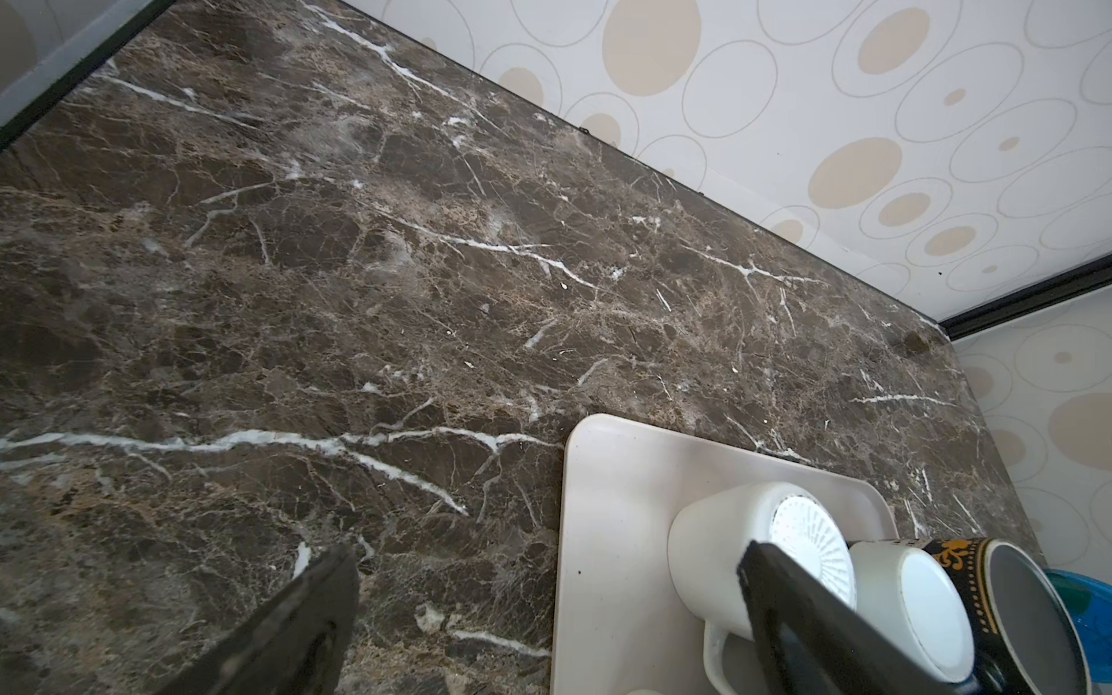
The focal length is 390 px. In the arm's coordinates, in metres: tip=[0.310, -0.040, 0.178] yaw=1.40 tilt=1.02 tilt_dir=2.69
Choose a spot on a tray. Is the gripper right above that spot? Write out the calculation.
Tray: pixel (627, 640)
Going straight down, the gripper lands at: (428, 573)
Error right in the picture ≈ 0.136 m
Error up in the picture ≈ -0.039 m
Picture right, in the arm's axes = (cos(yaw), sin(yaw)) = (cos(1.40), sin(1.40)) = (0.170, 0.985)
Picture up, in the arm's axes = (-sin(yaw), cos(yaw)) = (-0.985, 0.170)
Move = error right × picture right + error up × picture up = 0.136 × (0.170, 0.985) + (-0.039) × (-0.985, 0.170) = (0.062, 0.127) m
New position = tip + move = (0.310, -0.040) + (0.062, 0.127) = (0.372, 0.087) m
Length of the move = √(0.062² + 0.127²) = 0.141 m
Lined up (within 0.02 m)? 0.141 ≥ 0.02, so no
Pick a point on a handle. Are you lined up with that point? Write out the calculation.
Handle: pixel (716, 633)
Going straight down, the gripper lands at: (428, 573)
Error right in the picture ≈ 0.196 m
Error up in the picture ≈ -0.036 m
Picture right, in the arm's axes = (cos(yaw), sin(yaw)) = (cos(1.40), sin(1.40)) = (0.170, 0.985)
Picture up, in the arm's axes = (-sin(yaw), cos(yaw)) = (-0.985, 0.170)
Move = error right × picture right + error up × picture up = 0.196 × (0.170, 0.985) + (-0.036) × (-0.985, 0.170) = (0.069, 0.187) m
New position = tip + move = (0.310, -0.040) + (0.069, 0.187) = (0.379, 0.147) m
Length of the move = √(0.069² + 0.187²) = 0.199 m
Lined up (within 0.02 m)? 0.199 ≥ 0.02, so no
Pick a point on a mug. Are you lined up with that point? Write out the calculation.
Mug: pixel (766, 512)
Going straight down, the gripper lands at: (428, 573)
Error right in the picture ≈ 0.184 m
Error up in the picture ≈ 0.029 m
Picture right, in the arm's axes = (cos(yaw), sin(yaw)) = (cos(1.40), sin(1.40)) = (0.170, 0.985)
Picture up, in the arm's axes = (-sin(yaw), cos(yaw)) = (-0.985, 0.170)
Move = error right × picture right + error up × picture up = 0.184 × (0.170, 0.985) + 0.029 × (-0.985, 0.170) = (0.003, 0.186) m
New position = tip + move = (0.310, -0.040) + (0.003, 0.186) = (0.313, 0.146) m
Length of the move = √(0.003² + 0.186²) = 0.186 m
Lined up (within 0.02 m)? 0.186 ≥ 0.02, so no
